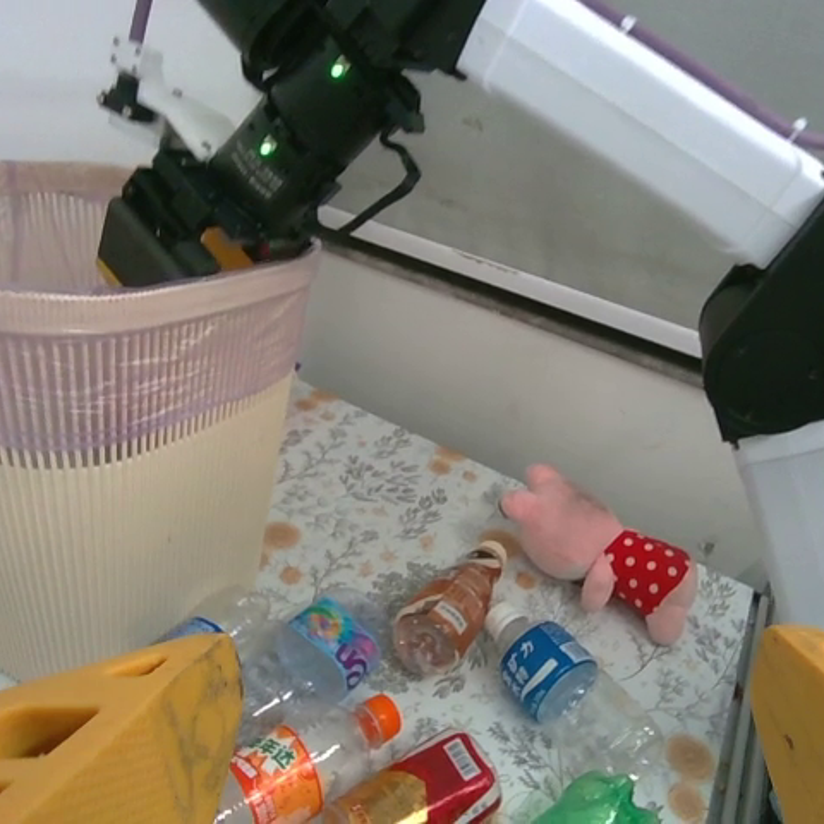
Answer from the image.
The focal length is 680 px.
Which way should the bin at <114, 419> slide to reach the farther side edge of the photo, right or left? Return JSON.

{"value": "right"}

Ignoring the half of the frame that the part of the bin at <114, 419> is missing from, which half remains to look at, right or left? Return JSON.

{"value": "left"}

